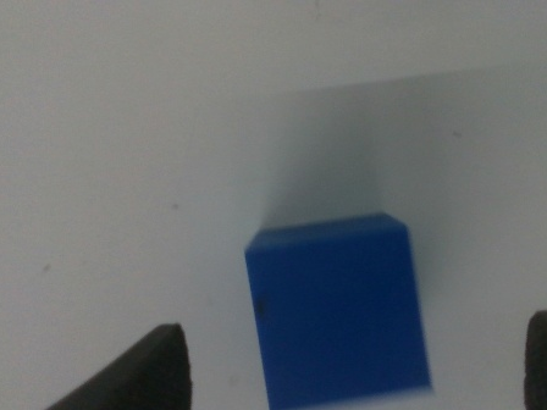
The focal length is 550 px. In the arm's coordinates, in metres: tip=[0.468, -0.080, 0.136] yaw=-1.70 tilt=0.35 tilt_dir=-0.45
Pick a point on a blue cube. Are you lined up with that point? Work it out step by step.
Blue cube: pixel (332, 275)
Going straight down, the gripper lands at: (339, 314)
Gap right in the picture ~ -0.002 m
Gap up in the picture ~ 0.012 m
Picture right, in the arm's axes = (cos(yaw), sin(yaw)) = (cos(-1.70), sin(-1.70)) = (-0.129, -0.992)
Picture up, in the arm's axes = (-sin(yaw), cos(yaw)) = (0.992, -0.129)
Move = gap right * picture right + gap up * picture up = -0.002 * (-0.129, -0.992) + 0.012 * (0.992, -0.129) = (0.012, 0.000) m
New position = tip + move = (0.468, -0.080) + (0.012, 0.000) = (0.480, -0.080) m
Distance to move = sqrt(0.012**2 + 0.000**2) = 0.012 m
Lined up (within 0.02 m)? 0.012 < 0.02, so yes
